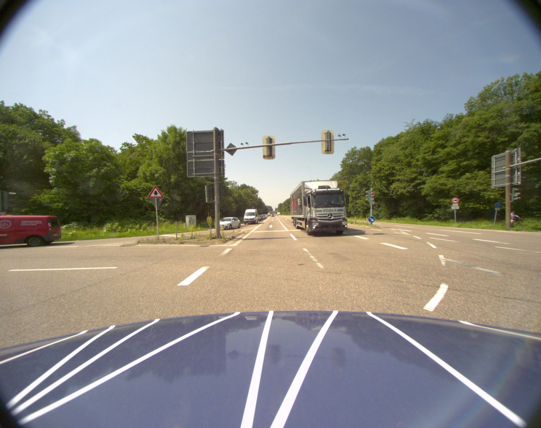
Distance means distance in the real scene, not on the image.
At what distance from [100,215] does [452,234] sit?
30097mm

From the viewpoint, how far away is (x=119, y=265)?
6516 millimetres

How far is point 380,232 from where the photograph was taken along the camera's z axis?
46.3 feet

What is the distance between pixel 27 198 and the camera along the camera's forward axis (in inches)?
708

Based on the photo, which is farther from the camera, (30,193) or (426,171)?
(426,171)

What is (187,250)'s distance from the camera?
30.6 ft

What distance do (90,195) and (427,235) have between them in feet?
90.2

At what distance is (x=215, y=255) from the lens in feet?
26.8

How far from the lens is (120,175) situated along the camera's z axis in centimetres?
2195

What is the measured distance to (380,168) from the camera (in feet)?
122

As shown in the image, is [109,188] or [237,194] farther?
[237,194]

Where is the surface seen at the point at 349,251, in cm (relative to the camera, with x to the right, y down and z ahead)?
(325, 146, 793)

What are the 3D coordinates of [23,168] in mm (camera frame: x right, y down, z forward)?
(-24133, -4620, 18478)

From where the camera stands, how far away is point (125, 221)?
18.6 meters

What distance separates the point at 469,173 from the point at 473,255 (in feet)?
84.2

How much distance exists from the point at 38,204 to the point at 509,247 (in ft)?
108

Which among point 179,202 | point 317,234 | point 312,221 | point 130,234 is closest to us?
point 312,221

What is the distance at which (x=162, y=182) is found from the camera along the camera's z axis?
25403mm

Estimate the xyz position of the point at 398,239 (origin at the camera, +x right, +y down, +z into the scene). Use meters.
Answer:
(7.02, 1.29, 10.54)

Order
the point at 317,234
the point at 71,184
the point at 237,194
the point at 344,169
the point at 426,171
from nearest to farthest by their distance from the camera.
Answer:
the point at 317,234, the point at 71,184, the point at 426,171, the point at 344,169, the point at 237,194

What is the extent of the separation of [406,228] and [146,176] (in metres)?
31.9

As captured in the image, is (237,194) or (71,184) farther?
(237,194)

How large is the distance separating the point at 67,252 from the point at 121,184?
14.4m
